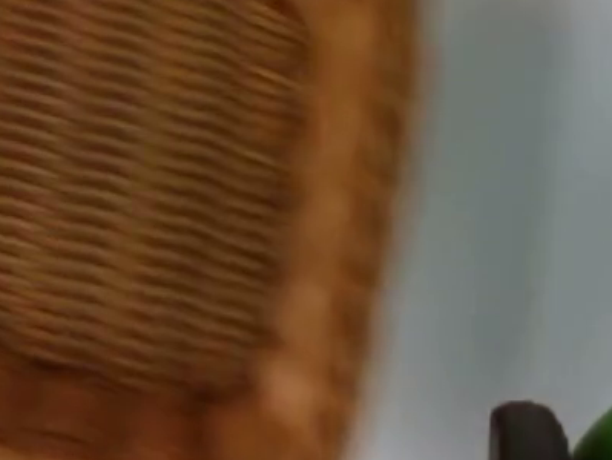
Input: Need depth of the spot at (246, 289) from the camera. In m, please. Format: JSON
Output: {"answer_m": 0.283}
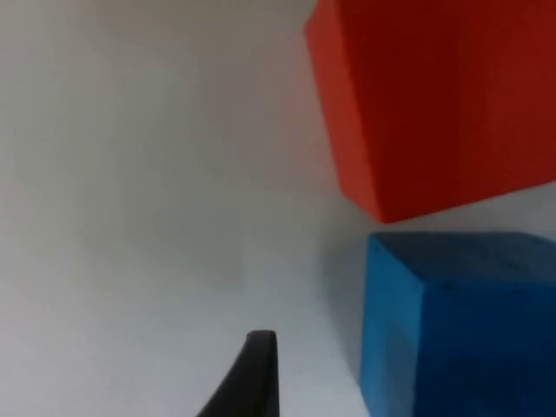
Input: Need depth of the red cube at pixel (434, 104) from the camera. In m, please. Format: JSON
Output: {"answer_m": 0.097}
